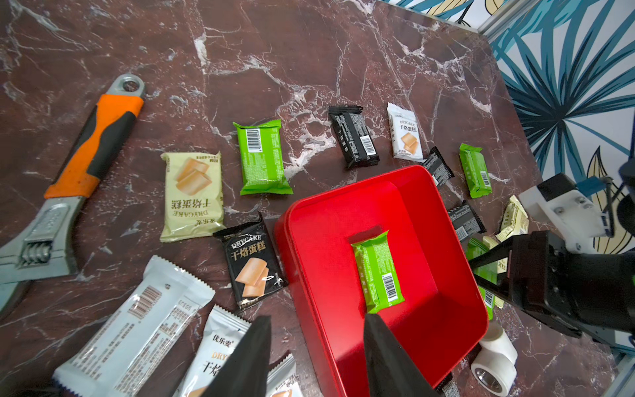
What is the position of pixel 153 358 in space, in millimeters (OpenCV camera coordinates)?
(-119, 110, 163)

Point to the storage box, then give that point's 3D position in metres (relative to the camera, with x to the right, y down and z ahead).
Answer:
[326, 241], at (0.012, 0.046, 0.253)

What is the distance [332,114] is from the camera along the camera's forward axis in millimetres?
294

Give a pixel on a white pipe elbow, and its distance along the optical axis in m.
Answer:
(494, 357), 0.271 m

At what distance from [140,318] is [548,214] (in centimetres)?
39.1

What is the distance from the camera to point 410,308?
27.2cm

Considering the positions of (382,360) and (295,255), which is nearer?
(382,360)

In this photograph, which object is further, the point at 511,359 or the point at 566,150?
the point at 566,150

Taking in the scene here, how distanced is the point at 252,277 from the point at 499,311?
36.9 cm

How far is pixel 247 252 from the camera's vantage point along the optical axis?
204 mm

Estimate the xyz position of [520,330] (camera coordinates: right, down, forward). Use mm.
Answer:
(310, 190, 338)

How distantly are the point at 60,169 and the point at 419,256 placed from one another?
1.246ft

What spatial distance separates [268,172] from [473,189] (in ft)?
1.095

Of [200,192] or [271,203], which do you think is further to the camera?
[271,203]

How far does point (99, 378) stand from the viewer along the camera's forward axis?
15.0 centimetres

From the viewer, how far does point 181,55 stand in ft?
0.804

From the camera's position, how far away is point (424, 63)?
0.419 meters

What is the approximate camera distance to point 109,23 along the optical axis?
0.740ft

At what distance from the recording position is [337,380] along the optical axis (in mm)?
169
